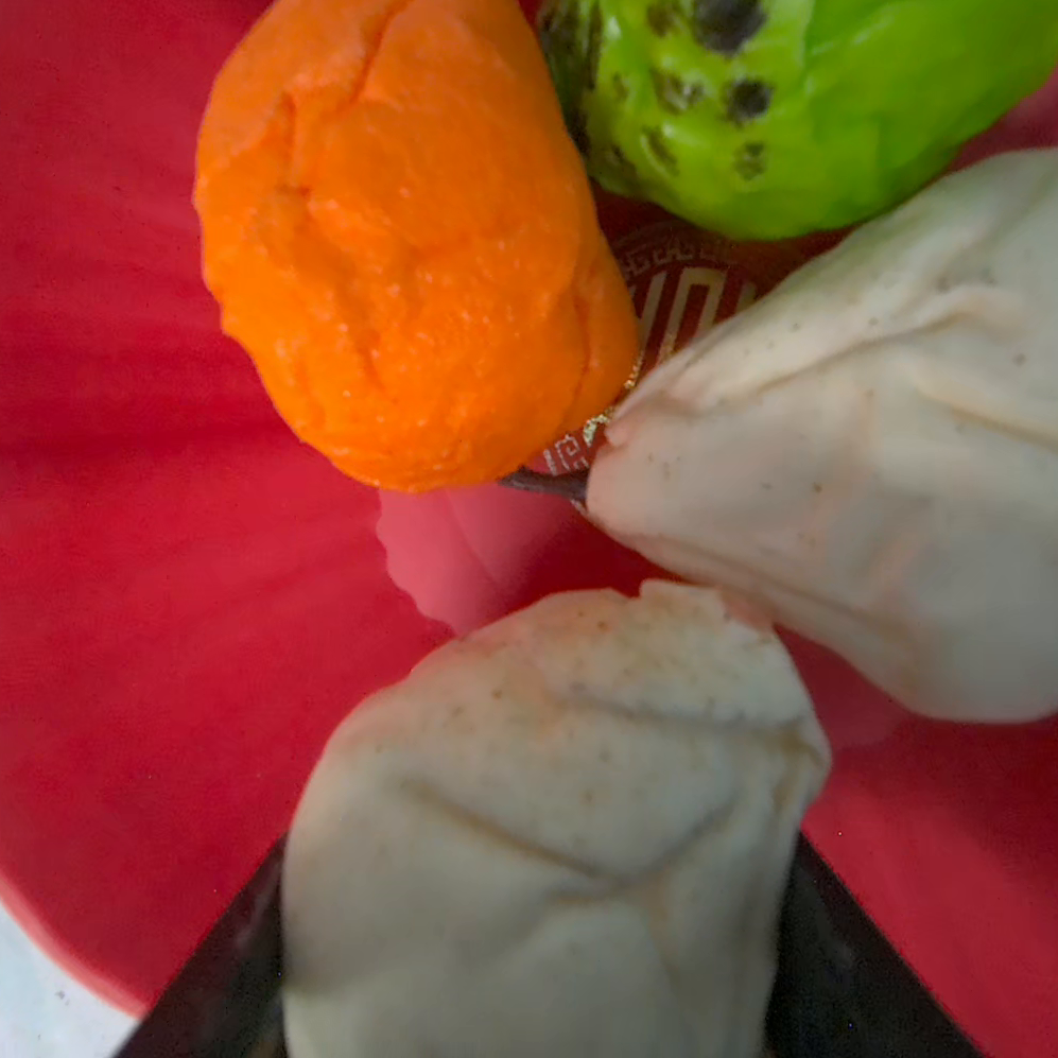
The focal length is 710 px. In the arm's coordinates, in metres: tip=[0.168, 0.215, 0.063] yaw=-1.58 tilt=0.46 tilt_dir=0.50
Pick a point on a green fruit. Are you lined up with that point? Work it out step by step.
Green fruit: pixel (837, 6)
Going straight down, the gripper lands at: (579, 698)
Gap right in the image ≈ 0.035 m
Gap up in the image ≈ 0.092 m
Image right, in the arm's axes = (cos(yaw), sin(yaw)) = (cos(-1.58), sin(-1.58)) = (-0.009, -1.000)
Image up, in the arm's axes = (-sin(yaw), cos(yaw)) = (1.000, -0.009)
Move = gap right × image right + gap up × image up = 0.035 × (-0.009, -1.000) + 0.092 × (1.000, -0.009) = (0.092, -0.036) m
Target = tip + move = (0.168, 0.215) + (0.092, -0.036) = (0.260, 0.179) m
Length of the move = √(0.092² + (-0.036)²) = 0.099 m
Lined up (within 0.02 m)? 0.099 ≥ 0.02, so no
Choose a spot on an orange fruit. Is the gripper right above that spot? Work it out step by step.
Orange fruit: pixel (408, 227)
Going straight down, the gripper lands at: (579, 698)
Gap right in the image ≈ -0.009 m
Gap up in the image ≈ 0.074 m
Image right, in the arm's axes = (cos(yaw), sin(yaw)) = (cos(-1.58), sin(-1.58)) = (-0.009, -1.000)
Image up, in the arm's axes = (-sin(yaw), cos(yaw)) = (1.000, -0.009)
Move = gap right × image right + gap up × image up = -0.009 × (-0.009, -1.000) + 0.074 × (1.000, -0.009) = (0.074, 0.008) m
Target = tip + move = (0.168, 0.215) + (0.074, 0.008) = (0.242, 0.223) m
Length of the move = √(0.074² + 0.008²) = 0.074 m
Lined up (within 0.02 m)? 0.074 ≥ 0.02, so no
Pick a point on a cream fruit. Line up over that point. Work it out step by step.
Cream fruit: pixel (1037, 426)
Going straight down, the gripper lands at: (579, 698)
Gap right in the image ≈ 0.057 m
Gap up in the image ≈ 0.055 m
Image right, in the arm's axes = (cos(yaw), sin(yaw)) = (cos(-1.58), sin(-1.58)) = (-0.009, -1.000)
Image up, in the arm's axes = (-sin(yaw), cos(yaw)) = (1.000, -0.009)
Move = gap right × image right + gap up × image up = 0.057 × (-0.009, -1.000) + 0.055 × (1.000, -0.009) = (0.054, -0.057) m
Target = tip + move = (0.168, 0.215) + (0.054, -0.057) = (0.222, 0.158) m
Length of the move = √(0.054² + (-0.057)²) = 0.079 m
Lined up to begin with (within 0.02 m)? 0.079 ≥ 0.02, so no
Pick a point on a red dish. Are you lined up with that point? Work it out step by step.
Red dish: pixel (87, 360)
Going straight down, the gripper lands at: (579, 698)
Gap right in the image ≈ -0.080 m
Gap up in the image ≈ 0.063 m
Image right, in the arm's axes = (cos(yaw), sin(yaw)) = (cos(-1.58), sin(-1.58)) = (-0.009, -1.000)
Image up, in the arm's axes = (-sin(yaw), cos(yaw)) = (1.000, -0.009)
Move = gap right × image right + gap up × image up = -0.080 × (-0.009, -1.000) + 0.063 × (1.000, -0.009) = (0.064, 0.079) m
Target = tip + move = (0.168, 0.215) + (0.064, 0.079) = (0.232, 0.294) m
Length of the move = √(0.064² + 0.079²) = 0.102 m
Lined up (within 0.02 m)? 0.102 ≥ 0.02, so no
